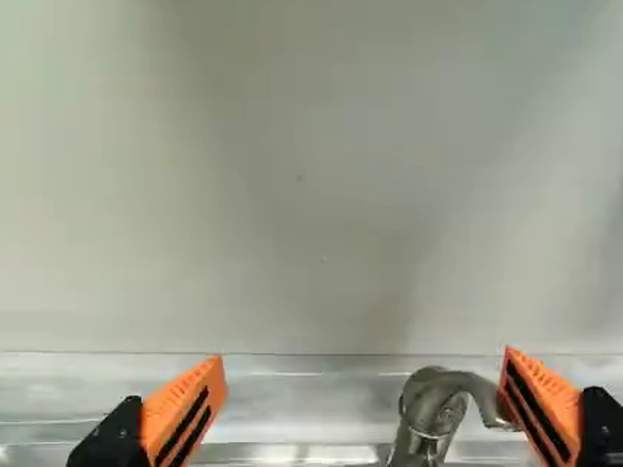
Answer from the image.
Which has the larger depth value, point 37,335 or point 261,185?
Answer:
point 37,335
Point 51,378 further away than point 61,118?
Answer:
yes
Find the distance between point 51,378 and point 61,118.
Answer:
approximately 280 millimeters
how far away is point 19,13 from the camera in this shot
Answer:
approximately 236 millimeters
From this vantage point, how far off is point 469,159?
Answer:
approximately 251 millimeters
